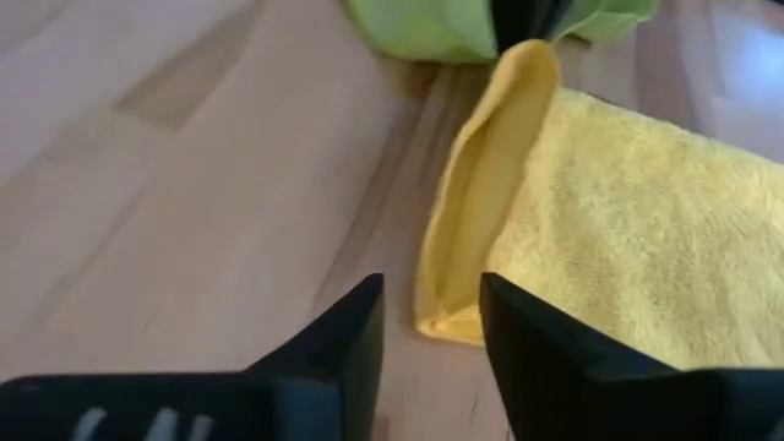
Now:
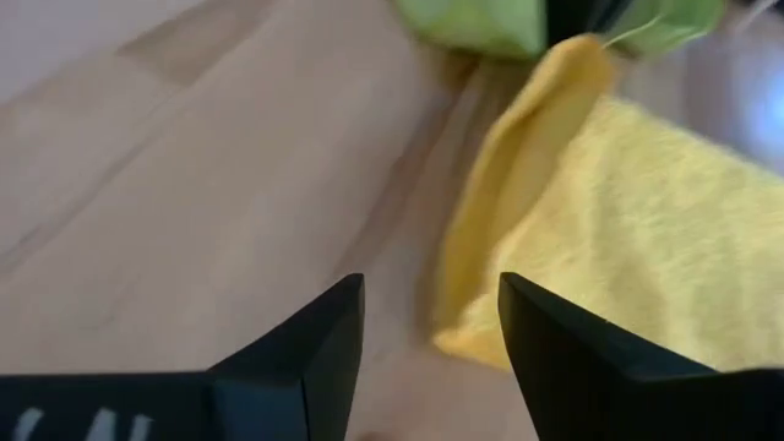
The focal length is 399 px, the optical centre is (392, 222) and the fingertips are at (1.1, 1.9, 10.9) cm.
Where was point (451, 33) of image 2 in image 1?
[411, 48]
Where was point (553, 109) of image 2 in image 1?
[510, 111]
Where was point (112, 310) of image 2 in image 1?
[142, 329]
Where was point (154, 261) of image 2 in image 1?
[172, 284]
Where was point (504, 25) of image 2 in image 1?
[458, 36]
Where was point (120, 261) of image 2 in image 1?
[143, 287]
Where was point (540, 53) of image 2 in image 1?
[493, 59]
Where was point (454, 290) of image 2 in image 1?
[432, 284]
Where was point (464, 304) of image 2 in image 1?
[442, 293]
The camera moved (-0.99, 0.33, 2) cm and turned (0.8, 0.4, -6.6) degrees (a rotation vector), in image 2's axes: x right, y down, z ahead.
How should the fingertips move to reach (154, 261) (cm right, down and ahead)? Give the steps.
Same point in image 1: (172, 284)
Lens distortion: small
With the camera's turn undone = (172, 284) rotated by (-0.8, -0.4, 6.6) degrees = (162, 264)
Parallax in x = 162 - 154 = 8 px, too small to triangulate
Depth by eye ≈ 12.1 cm
Right of the camera = (x - centre x) * depth / focal length = (154 - 392) * 12.1 / 399 = -7.2 cm
Down from the camera = (y - centre y) * depth / focal length = (261 - 222) * 12.1 / 399 = 1.2 cm
Offset = (right, down, depth) - fingertips = (-7.2, 1.2, 12.1) - (1.1, 1.9, 10.9) = (-8.3, -0.7, 1.2) cm
Would the fingertips close on that exact spot? no
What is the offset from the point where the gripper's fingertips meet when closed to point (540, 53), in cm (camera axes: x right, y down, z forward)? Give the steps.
Same point in image 1: (493, 59)
Lens distortion: small
With the camera's turn undone = (493, 59) rotated by (-0.8, -0.4, 6.6) degrees = (507, 78)
Parallax in x = 507 - 540 = -33 px
Pixels from centre = 507 - 392 = 115 px
Depth = (focal length * move right - pixels from centre * move ahead) / parallax = (399 * (-0.99) - 115 * 2) / (-33) = (-395.01 - 230) / (-33) = -625.01 / (-33) = 18.9 cm
Right of the camera = (x - centre x) * depth / focal length = (540 - 392) * 18.9 / 399 = 7.0 cm
Down from the camera = (y - centre y) * depth / focal length = (53 - 222) * 18.9 / 399 = -8.0 cm
Offset = (right, down, depth) - fingertips = (7.0, -8.0, 18.9) - (1.1, 1.9, 10.9) = (5.9, -9.9, 8.0) cm
Would the fingertips close on that exact spot? no
